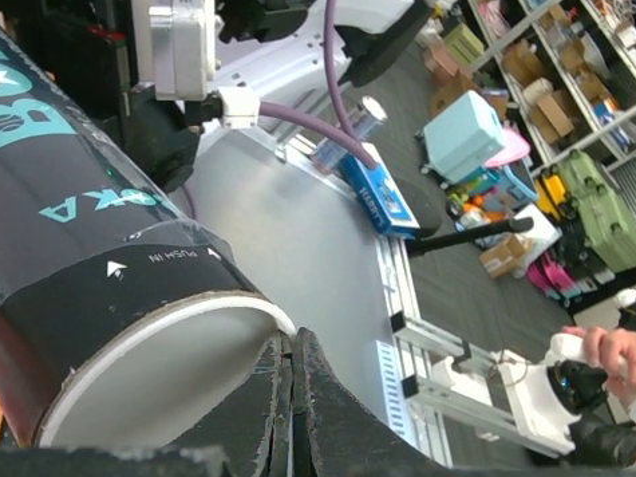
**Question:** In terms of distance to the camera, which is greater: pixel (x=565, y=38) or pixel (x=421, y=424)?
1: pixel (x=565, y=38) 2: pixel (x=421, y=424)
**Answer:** 1

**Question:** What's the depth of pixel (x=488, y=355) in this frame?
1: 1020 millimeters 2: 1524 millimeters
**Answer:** 1

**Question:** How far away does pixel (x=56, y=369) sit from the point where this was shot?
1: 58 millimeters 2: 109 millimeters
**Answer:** 2

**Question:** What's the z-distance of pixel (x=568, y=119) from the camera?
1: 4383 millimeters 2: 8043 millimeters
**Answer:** 1

